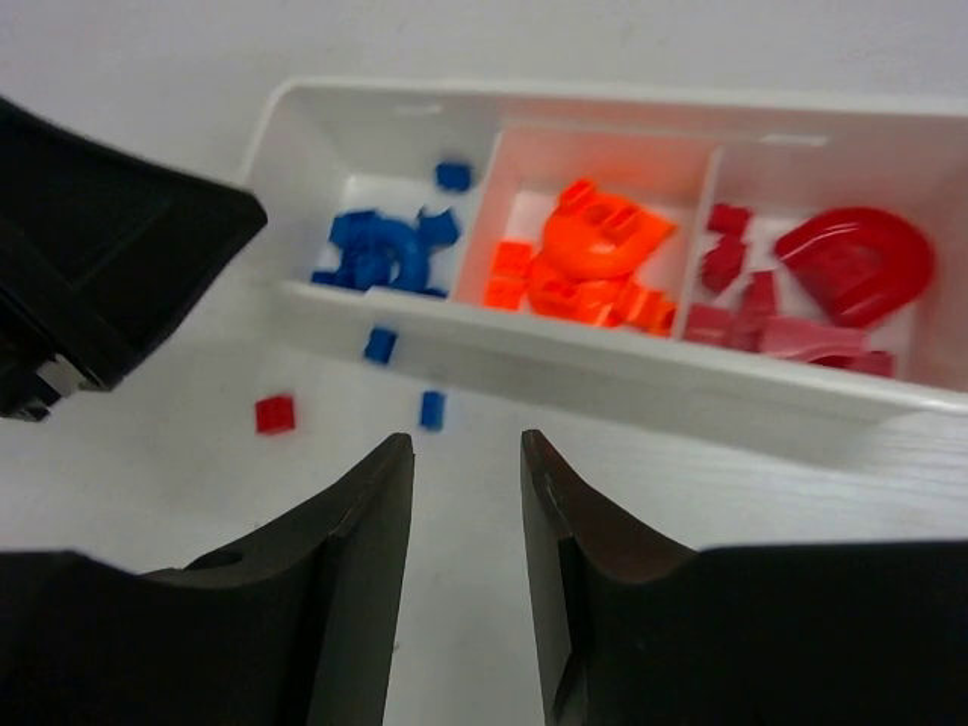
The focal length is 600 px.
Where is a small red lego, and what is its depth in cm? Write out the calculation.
Location: (723, 260)
Edges: (703, 284), (743, 244)
Span in the image = sqrt((743 - 703)^2 + (284 - 244)^2) = 57 px
Actual span: about 2.1 cm
Depth = focal length * actual span / span in the image = 600 * 2.1 / 57 = 22.1 cm
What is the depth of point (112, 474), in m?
0.308
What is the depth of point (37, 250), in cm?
13.2
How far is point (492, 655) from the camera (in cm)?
23.3
